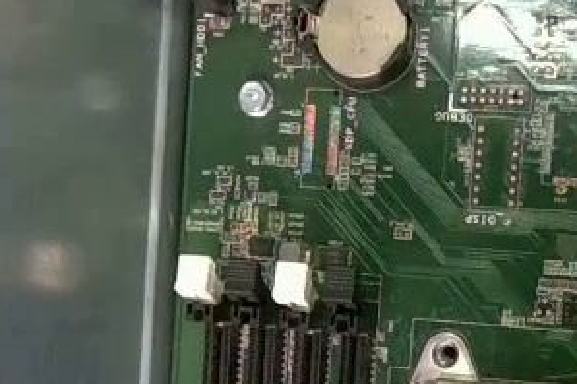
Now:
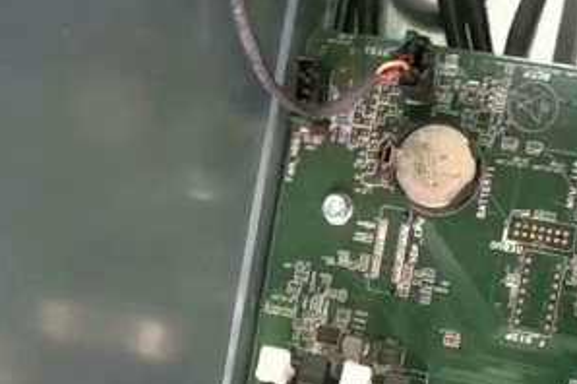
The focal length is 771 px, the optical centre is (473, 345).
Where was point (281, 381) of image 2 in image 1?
[207, 294]
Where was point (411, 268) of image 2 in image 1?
[348, 156]
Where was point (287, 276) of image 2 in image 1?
[208, 185]
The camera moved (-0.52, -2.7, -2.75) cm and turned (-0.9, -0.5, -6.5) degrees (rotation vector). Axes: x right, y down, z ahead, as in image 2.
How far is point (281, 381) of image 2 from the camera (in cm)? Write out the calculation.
In image 1: (207, 294)
Lens distortion: small
With the camera's turn undone = (207, 294) rotated by (0.9, 0.5, 6.5) degrees = (222, 253)
Disparity in y = 253 - 381 = -128 px
Pixels from centre = 253 - 345 = -92 px
Depth = (focal length · move down - pixels from centre · move ahead) / disparity = (771 · (-2.7) - (-92) · (-2.75)) / (-128) = (-2081.7 - 253) / (-128) = -2334.7 / (-128) = 18.2 cm
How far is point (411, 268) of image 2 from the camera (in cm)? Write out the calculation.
In image 1: (348, 156)
Lens distortion: small
With the camera's turn undone = (348, 156) rotated by (0.9, 0.5, 6.5) degrees = (377, 131)
Disparity in y = 131 - 268 = -137 px
Pixels from centre = 131 - 345 = -214 px
Depth = (focal length · move down - pixels from centre · move ahead) / disparity = (771 · (-2.7) - (-214) · (-2.75)) / (-137) = (-2081.7 - 588.5) / (-137) = -2670.2 / (-137) = 19.5 cm
